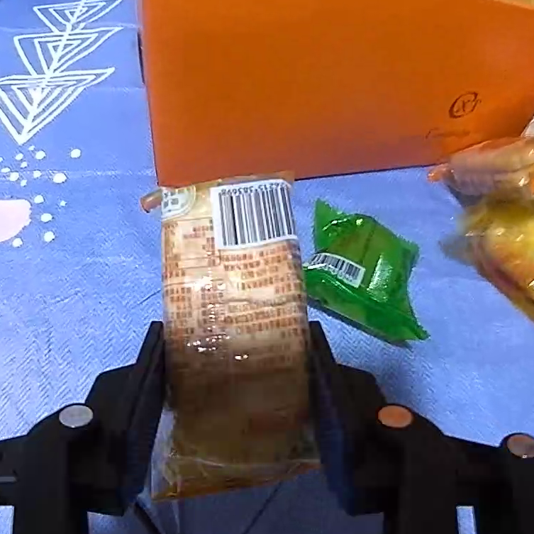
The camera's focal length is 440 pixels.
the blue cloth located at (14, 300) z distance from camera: 18.1 centimetres.
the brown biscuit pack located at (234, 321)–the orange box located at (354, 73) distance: 12.1 centimetres.
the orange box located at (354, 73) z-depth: 17.3 centimetres.
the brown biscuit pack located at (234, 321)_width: 3.7 centimetres.
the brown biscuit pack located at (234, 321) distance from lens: 11.1 centimetres.
